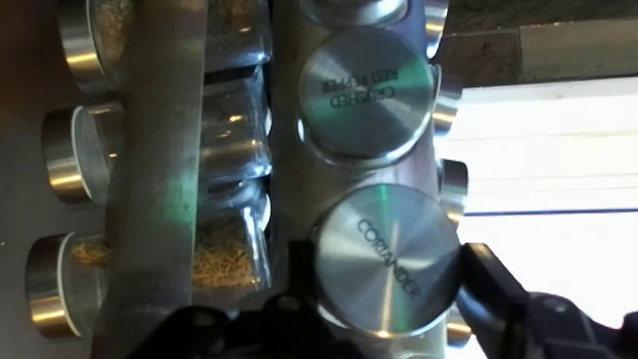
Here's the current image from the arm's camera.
<question>Edge to edge, how wide is the lid located at (386, 241)? Report lengths in mm. Number only.</question>
<answer>39</answer>
<question>What is the distance between the camera and the lid located at (386, 241)? Report lengths in mm. Number only.</question>
<answer>155</answer>
